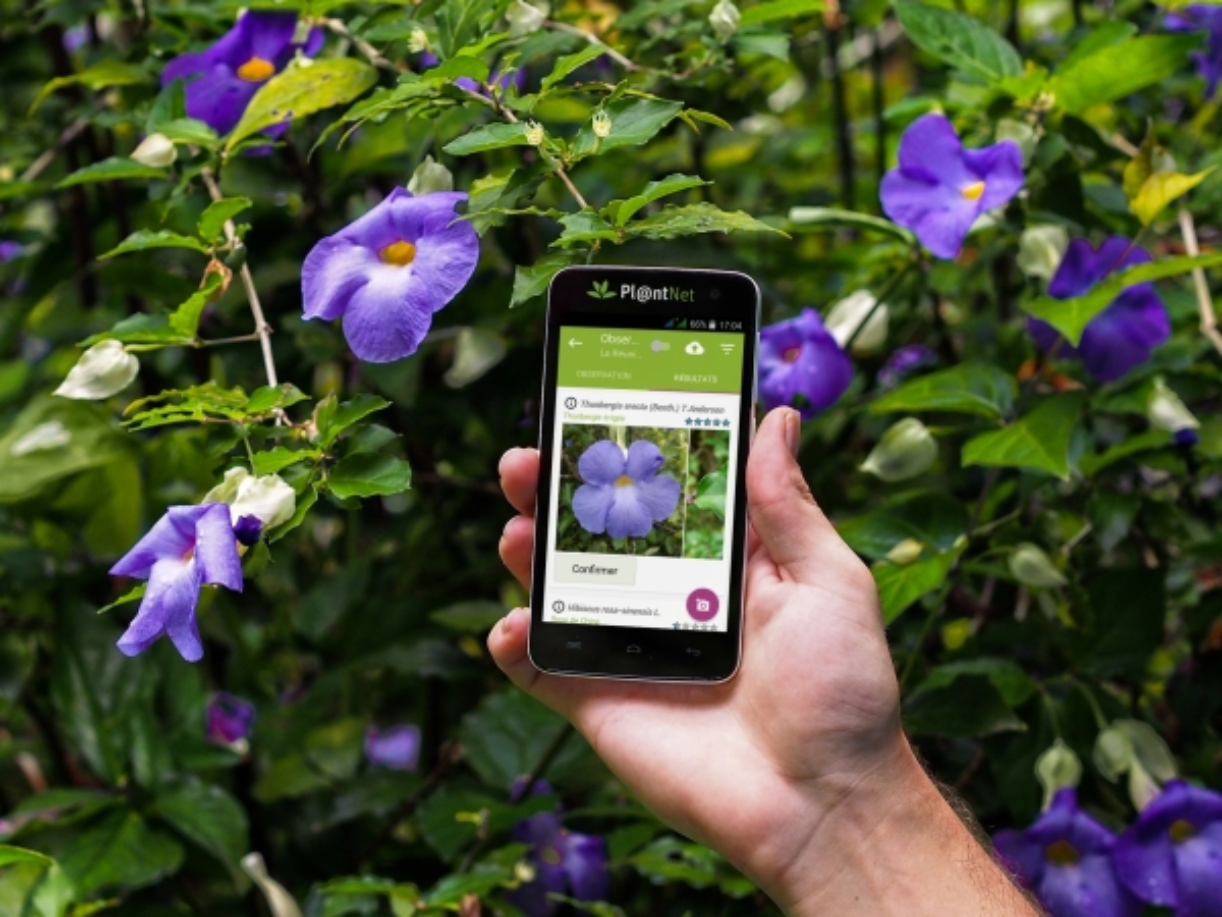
Who's closer to the camera, the surface at column 1104, row 386 or the purple flower at pixel column 392, row 272? Tell me briefly.
The purple flower at pixel column 392, row 272 is closest.
Given 200 centimetres, is the surface at column 620, row 557 nearer the camera than that?
yep
For the surface at column 106, row 750 and the surface at column 724, row 787, which is farther from the camera? Tell me briefly.
Farther: the surface at column 106, row 750
How far is the purple flower at pixel column 392, row 272 to the surface at column 1104, row 386 in centimeters? Tell me briefly.
My estimate is 33.3 centimetres.
